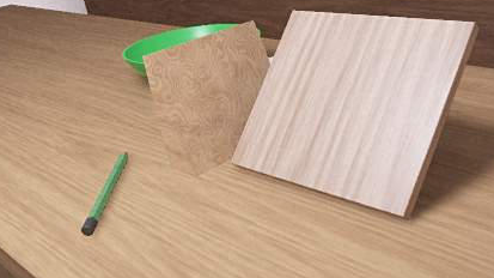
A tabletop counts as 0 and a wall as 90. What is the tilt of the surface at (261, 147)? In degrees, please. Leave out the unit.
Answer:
46
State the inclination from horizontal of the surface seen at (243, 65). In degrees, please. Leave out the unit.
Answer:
68
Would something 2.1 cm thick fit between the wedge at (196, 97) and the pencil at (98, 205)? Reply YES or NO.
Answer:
YES
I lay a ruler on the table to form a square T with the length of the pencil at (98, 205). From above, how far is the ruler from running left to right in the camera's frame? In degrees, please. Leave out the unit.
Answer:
5
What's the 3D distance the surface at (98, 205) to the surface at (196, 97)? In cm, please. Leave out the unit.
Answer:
12.7
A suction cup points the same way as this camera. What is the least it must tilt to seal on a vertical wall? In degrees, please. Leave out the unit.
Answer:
24
